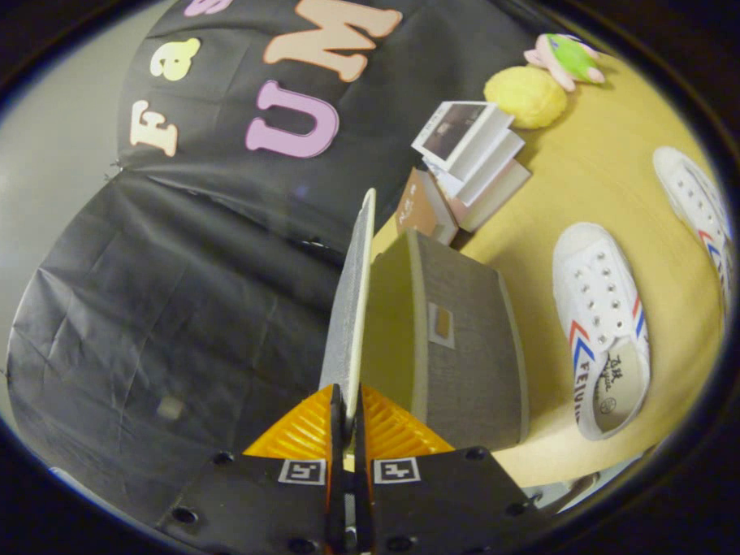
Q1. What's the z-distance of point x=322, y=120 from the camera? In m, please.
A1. 0.709m from the camera.

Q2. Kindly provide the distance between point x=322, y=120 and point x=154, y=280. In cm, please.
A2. It comes to 84.0cm.

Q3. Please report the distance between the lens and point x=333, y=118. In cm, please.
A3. It's 70.1cm away.

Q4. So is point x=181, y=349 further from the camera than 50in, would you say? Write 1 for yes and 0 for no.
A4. 0

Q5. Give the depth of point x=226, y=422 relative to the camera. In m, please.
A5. The camera is 0.604m from point x=226, y=422.

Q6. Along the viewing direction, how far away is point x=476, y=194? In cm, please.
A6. 40.4cm or so.

